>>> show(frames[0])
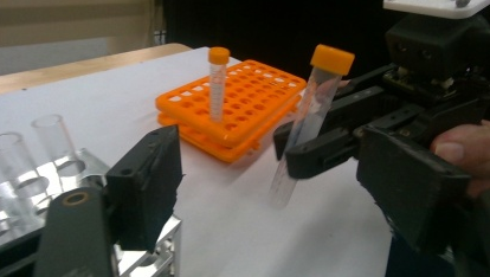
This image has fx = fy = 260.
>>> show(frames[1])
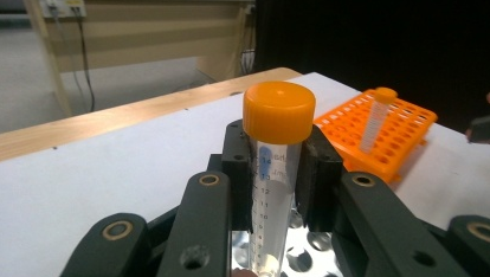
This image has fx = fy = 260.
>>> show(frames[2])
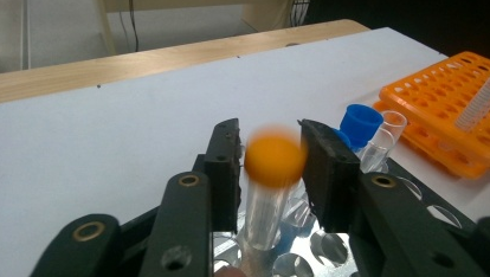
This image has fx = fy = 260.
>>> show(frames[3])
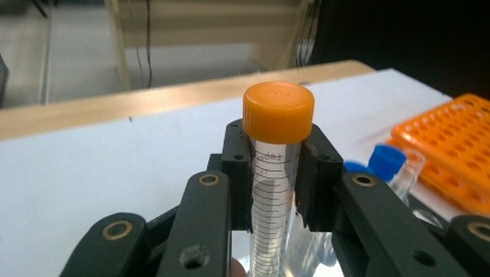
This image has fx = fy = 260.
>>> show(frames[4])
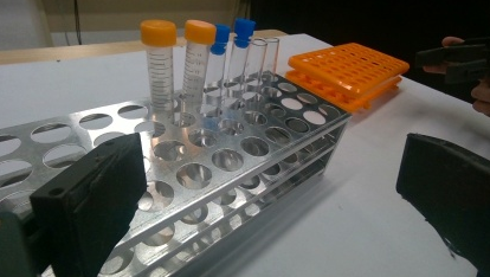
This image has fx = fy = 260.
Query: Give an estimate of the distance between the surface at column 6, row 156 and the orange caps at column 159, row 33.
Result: 0.100 meters
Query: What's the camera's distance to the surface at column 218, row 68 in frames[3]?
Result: 2.074 meters
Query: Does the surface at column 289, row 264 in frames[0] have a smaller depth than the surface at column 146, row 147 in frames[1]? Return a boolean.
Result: True
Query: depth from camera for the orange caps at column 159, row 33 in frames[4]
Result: 0.149 meters
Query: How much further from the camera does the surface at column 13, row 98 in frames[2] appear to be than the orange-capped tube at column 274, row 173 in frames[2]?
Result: 0.223 meters
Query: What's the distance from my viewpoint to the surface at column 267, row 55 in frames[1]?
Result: 1.511 meters
